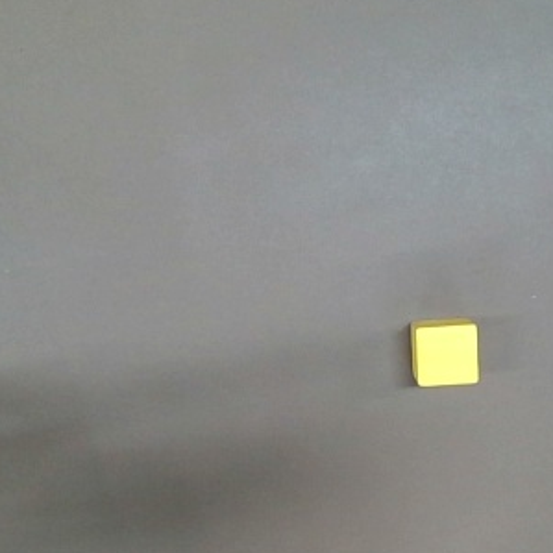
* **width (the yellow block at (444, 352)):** 6 cm
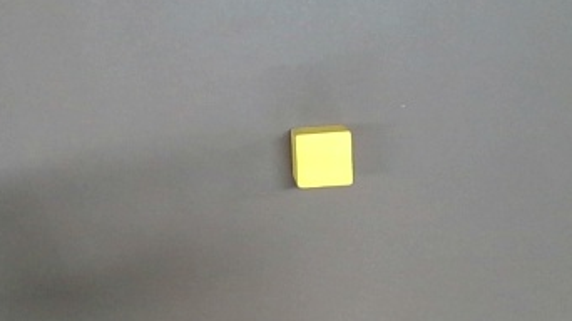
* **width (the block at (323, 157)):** 6 cm
